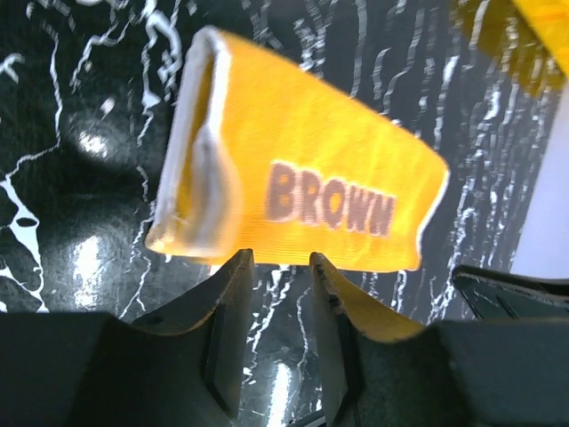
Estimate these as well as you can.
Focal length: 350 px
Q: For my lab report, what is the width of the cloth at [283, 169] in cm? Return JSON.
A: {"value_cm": 11.9}
